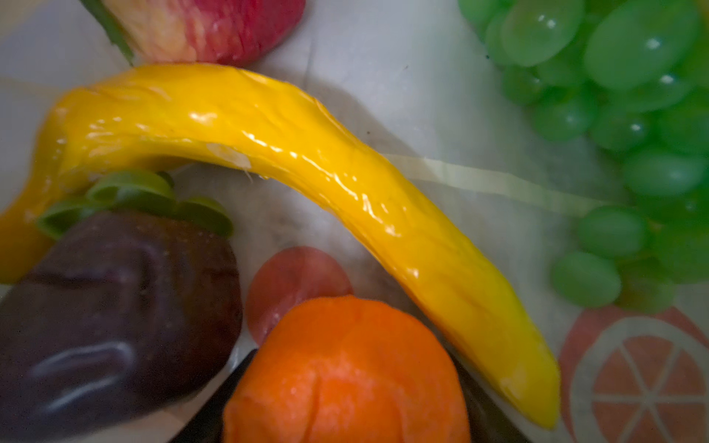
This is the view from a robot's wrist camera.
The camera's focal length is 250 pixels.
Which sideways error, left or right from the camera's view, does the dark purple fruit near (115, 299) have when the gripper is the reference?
left
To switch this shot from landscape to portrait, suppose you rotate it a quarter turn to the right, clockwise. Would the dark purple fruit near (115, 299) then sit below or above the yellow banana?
above
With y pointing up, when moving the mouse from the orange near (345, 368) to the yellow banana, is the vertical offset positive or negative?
positive
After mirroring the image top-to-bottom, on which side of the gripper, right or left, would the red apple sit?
left
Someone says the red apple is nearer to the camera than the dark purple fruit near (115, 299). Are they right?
no
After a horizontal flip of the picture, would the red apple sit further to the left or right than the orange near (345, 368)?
right
